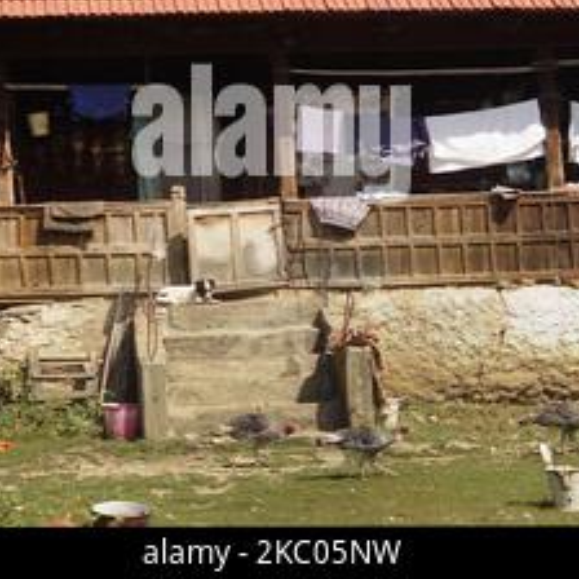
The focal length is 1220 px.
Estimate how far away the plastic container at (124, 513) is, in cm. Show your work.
Edges: (90, 513), (150, 513)
Actual size ≈ 38.8 cm
Size in pixels = 150 - 90 = 60 px
Depth = focal length · actual size / size in pixels = 1220 · 38.8 / 60 = 788.9 cm
